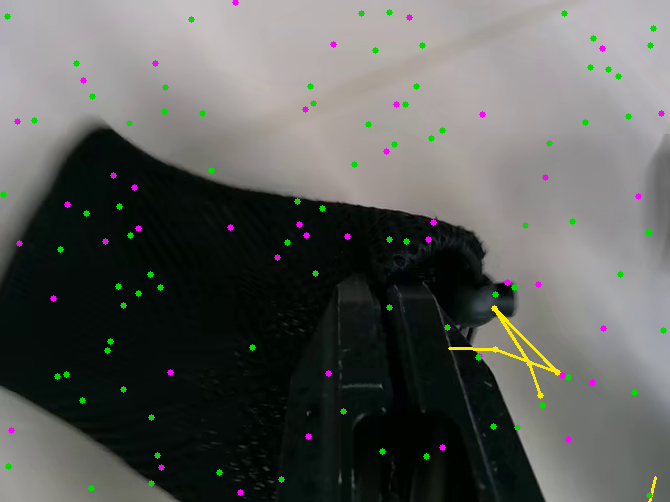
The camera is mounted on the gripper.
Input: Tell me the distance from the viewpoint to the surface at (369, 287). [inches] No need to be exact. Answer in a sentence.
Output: That's 3 in.
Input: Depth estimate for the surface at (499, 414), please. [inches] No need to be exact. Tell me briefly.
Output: 2 in.
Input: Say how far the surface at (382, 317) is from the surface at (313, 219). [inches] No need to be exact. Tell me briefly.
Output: Looks like 2 in.
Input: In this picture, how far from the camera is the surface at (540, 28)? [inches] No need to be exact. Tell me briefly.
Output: Somewhere near 11 in.
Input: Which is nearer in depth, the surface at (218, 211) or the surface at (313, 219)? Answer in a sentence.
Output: The closer one is the surface at (313, 219).
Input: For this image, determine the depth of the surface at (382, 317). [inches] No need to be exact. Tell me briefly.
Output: 3 in.
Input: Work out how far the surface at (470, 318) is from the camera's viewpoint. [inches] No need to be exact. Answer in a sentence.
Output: The surface at (470, 318) sits about 4 in away.
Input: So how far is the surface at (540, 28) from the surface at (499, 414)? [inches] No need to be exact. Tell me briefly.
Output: Just about 13 in.
